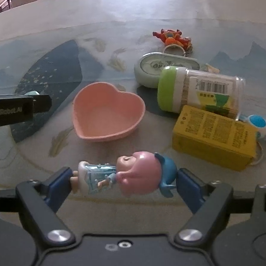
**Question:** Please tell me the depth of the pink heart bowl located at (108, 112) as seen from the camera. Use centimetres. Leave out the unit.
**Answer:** 21.3

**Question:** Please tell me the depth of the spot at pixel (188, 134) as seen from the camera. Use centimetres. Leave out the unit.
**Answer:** 17.5

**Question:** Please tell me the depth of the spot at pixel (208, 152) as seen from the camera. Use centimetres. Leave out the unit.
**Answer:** 17.8

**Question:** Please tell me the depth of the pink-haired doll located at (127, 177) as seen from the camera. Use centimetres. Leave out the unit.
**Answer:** 12.5

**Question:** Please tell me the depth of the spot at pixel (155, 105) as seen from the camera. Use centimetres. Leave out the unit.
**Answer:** 23.1

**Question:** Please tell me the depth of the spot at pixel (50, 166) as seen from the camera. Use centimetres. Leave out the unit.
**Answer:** 20.6

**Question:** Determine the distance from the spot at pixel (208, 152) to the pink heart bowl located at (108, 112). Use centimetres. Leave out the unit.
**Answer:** 9.9

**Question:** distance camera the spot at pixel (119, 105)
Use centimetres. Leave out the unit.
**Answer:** 21.4

